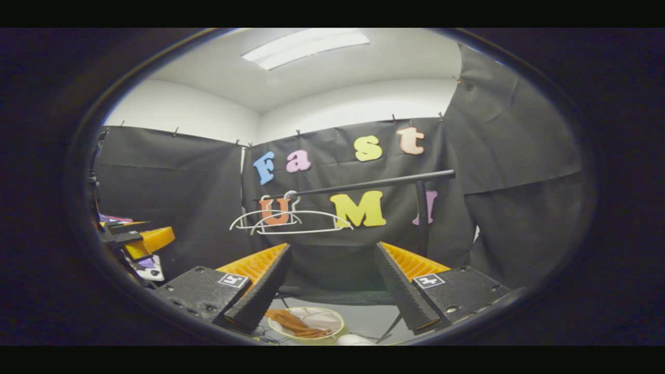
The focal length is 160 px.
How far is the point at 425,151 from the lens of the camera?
816 mm

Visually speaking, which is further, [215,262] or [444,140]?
[215,262]

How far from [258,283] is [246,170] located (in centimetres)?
136.9

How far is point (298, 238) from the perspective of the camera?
114.2cm

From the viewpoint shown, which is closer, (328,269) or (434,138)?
(434,138)

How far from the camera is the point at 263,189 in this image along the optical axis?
1.184 meters

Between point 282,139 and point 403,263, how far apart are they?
135.6 cm

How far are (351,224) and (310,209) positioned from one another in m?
0.316

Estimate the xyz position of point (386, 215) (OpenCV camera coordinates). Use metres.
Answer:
(0.330, 0.109, 0.924)

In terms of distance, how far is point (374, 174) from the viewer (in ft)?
3.129

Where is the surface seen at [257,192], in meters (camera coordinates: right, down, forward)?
(-0.617, -0.061, 1.182)

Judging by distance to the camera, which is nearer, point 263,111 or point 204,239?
point 204,239

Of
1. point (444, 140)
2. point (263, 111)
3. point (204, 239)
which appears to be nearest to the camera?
point (444, 140)

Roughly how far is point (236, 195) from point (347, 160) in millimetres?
964

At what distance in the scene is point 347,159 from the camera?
1019mm

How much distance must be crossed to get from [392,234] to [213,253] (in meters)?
1.492

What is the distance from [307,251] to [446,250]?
100.5cm

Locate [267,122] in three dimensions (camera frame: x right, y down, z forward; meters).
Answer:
(-0.825, -1.103, 1.608)

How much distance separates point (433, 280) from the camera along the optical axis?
63 mm

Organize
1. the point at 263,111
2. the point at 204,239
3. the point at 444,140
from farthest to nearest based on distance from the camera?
the point at 263,111, the point at 204,239, the point at 444,140

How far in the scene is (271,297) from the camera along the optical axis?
80 millimetres

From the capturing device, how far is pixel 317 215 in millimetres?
1107

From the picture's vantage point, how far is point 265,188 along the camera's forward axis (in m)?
1.175
